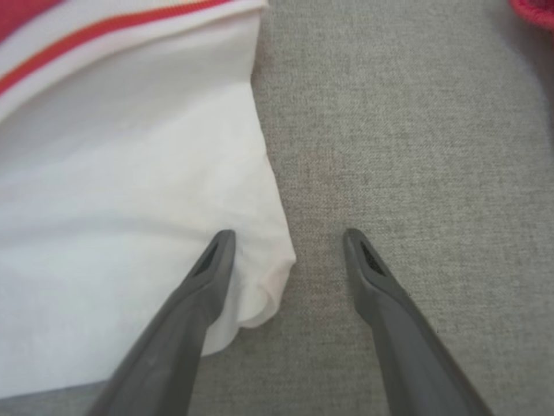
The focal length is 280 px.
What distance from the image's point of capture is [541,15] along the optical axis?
0.342 ft

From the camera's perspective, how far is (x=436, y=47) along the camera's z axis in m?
0.118

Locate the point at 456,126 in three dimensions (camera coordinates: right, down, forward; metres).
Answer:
(0.069, -0.031, 0.104)

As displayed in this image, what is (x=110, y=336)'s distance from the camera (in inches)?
3.48

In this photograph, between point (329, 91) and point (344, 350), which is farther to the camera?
point (329, 91)

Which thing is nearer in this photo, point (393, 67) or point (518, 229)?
point (518, 229)

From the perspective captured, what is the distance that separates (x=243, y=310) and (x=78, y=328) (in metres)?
0.053

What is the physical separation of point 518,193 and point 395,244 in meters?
0.052

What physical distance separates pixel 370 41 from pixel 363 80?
0.84 inches

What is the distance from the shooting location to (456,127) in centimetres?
10.4

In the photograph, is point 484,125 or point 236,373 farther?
point 484,125

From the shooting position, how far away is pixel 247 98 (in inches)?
4.26

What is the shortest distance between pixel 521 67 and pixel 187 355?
165mm

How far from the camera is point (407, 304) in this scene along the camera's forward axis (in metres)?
0.072

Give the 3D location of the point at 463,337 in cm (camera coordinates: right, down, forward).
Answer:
(6.0, 4.1, 8.2)

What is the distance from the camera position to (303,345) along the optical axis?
0.084 meters

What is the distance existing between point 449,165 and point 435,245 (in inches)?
1.22

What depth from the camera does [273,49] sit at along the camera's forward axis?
12.1cm

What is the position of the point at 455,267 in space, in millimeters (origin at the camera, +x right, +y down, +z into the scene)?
(60, 20, 88)

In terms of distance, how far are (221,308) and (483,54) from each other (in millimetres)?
147

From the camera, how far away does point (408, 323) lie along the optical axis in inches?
2.65
